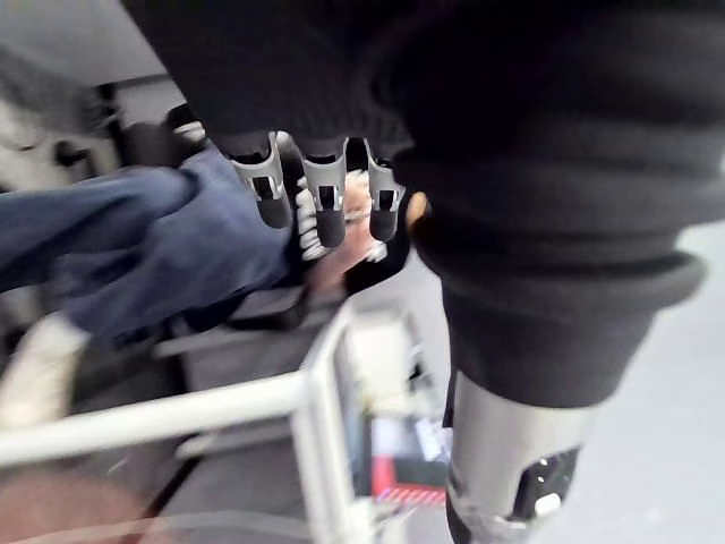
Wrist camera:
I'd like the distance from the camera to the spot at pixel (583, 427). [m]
0.077 m.
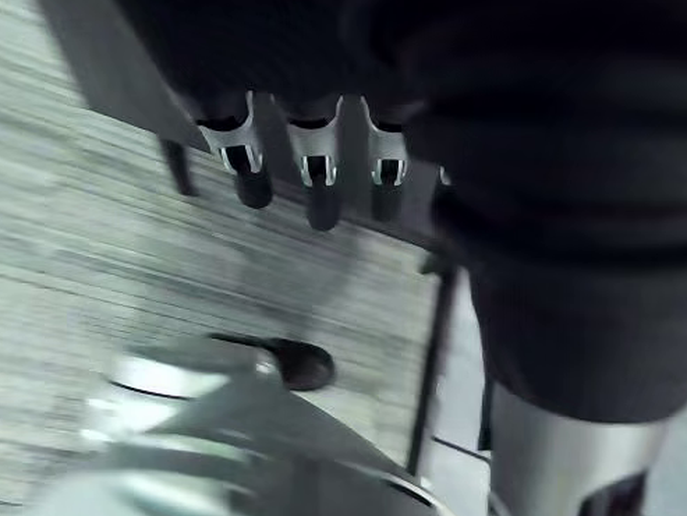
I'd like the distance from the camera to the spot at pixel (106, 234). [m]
0.552 m.
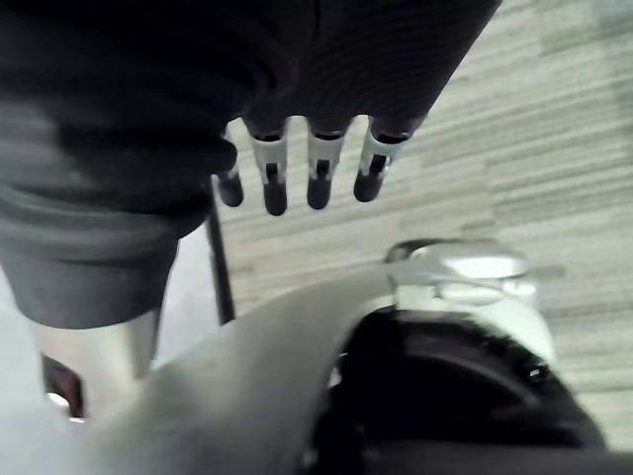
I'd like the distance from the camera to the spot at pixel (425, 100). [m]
0.083 m.
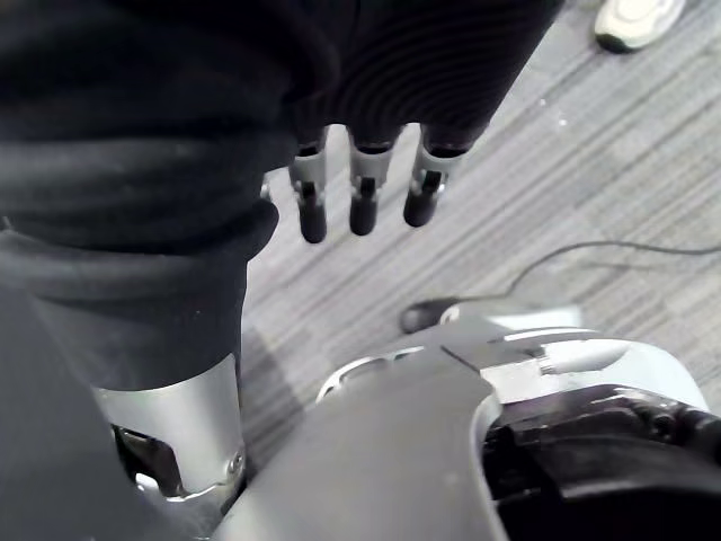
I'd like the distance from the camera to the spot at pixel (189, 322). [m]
0.060 m.
